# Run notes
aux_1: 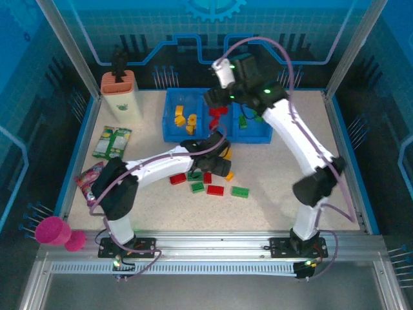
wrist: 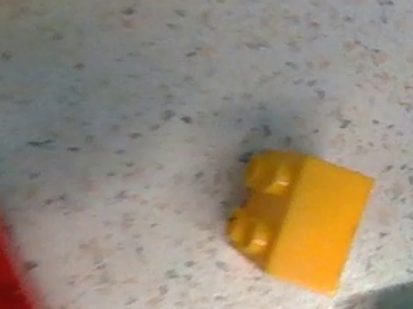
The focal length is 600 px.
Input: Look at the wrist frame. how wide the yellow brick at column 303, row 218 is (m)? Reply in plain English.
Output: Probably around 0.03 meters.
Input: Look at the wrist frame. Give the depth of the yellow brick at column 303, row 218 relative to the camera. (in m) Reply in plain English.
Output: Approximately 0.15 meters.
